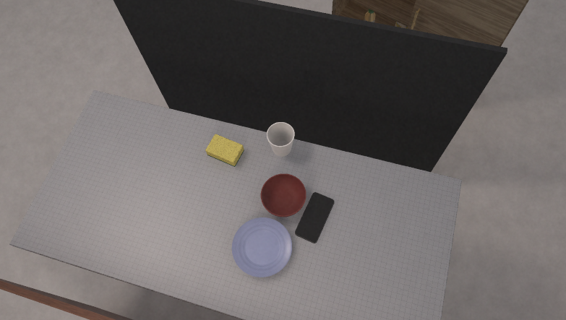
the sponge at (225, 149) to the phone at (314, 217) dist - 0.37 meters
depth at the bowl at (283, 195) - 1.46 meters
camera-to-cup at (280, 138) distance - 1.54 meters
